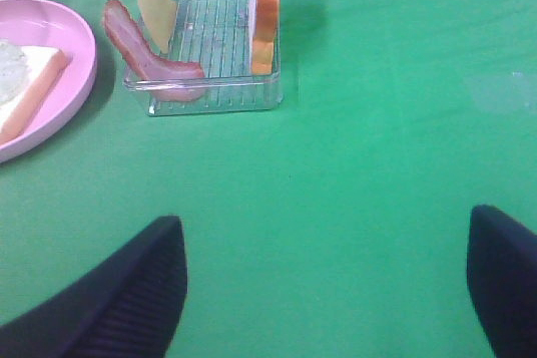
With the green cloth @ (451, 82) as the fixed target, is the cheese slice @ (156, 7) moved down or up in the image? down
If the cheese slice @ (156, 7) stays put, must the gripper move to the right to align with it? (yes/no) no
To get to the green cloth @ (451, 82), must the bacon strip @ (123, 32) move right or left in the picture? right
